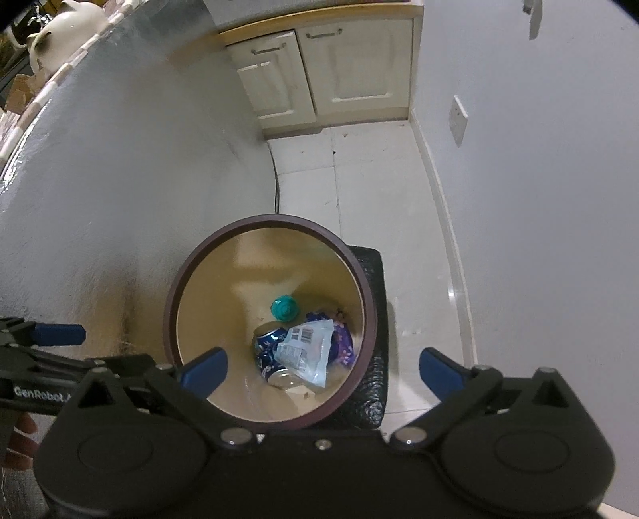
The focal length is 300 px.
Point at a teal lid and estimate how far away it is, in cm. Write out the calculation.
Pixel: (284, 309)
Edge pixels: (273, 316), (295, 301)
Span in pixels = √((295 - 273)² + (316 - 301)²) = 27 px
Physical span ≈ 5.1 cm
Distance from the camera = focal length · physical span / span in pixels = 300 · 5.1 / 27 = 56.7 cm
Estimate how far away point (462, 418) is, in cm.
6.2
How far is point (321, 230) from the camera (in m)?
0.33
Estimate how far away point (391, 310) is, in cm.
81.4
